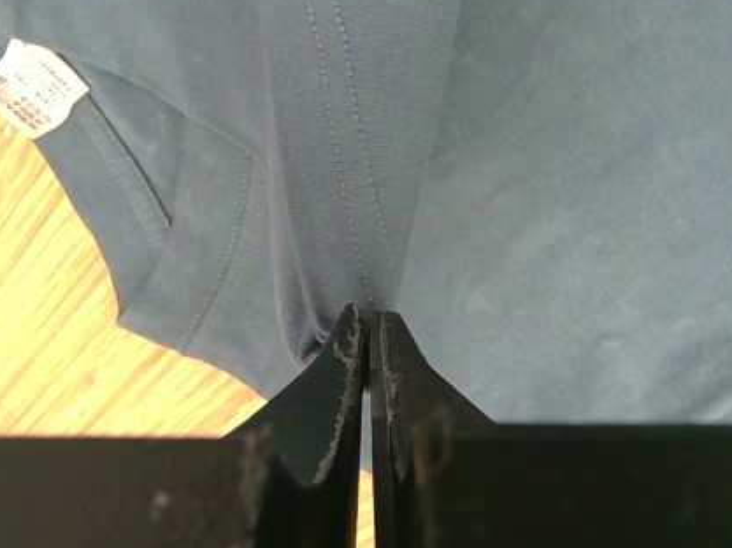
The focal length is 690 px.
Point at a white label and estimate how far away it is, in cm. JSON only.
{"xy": [28, 88], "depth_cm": 22.2}
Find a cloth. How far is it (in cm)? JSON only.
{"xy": [580, 90], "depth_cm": 18.4}
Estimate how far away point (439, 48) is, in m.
0.186
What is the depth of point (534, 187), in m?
0.197
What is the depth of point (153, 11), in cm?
20.1
